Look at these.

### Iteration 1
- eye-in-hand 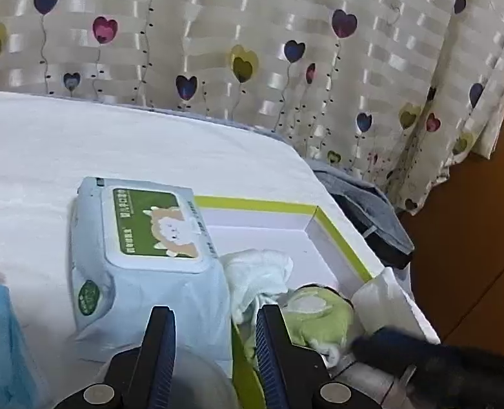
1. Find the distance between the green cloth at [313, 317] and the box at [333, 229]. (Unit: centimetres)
Approximately 15.8 centimeters.
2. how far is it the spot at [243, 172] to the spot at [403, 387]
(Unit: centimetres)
Approximately 36.5 centimeters.

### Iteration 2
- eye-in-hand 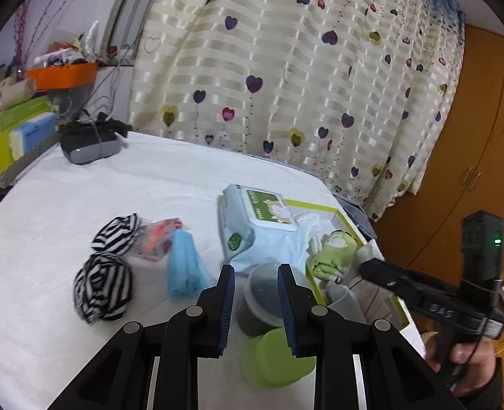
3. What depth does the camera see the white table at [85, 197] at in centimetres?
Approximately 25.9 centimeters.

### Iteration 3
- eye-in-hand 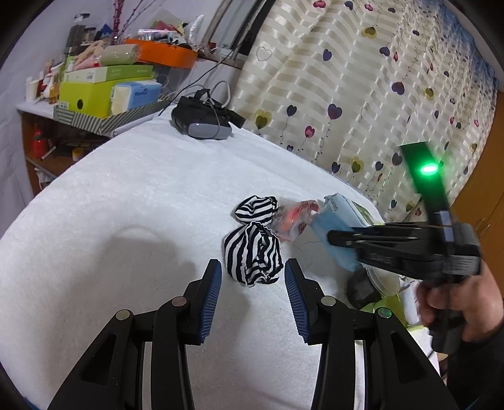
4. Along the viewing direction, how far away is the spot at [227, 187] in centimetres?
Approximately 30.2 centimeters.
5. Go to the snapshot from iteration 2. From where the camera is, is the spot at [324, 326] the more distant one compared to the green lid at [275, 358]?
No.
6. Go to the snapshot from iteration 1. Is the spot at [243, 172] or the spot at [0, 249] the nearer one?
The spot at [0, 249].
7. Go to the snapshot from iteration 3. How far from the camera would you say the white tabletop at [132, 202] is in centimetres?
Approximately 19.9 centimeters.
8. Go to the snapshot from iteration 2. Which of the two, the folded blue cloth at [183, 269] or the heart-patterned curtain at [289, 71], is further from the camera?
The heart-patterned curtain.
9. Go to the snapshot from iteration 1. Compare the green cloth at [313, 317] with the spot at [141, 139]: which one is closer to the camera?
The green cloth at [313, 317].
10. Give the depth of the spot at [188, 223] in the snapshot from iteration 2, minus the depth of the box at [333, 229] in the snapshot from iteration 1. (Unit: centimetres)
-10.0 centimeters.
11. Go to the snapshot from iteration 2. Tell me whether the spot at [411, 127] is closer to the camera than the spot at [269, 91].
No.
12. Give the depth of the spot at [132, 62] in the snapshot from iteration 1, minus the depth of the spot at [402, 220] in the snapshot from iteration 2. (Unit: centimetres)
-20.7 centimeters.
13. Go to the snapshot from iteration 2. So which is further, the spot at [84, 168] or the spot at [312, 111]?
The spot at [312, 111].
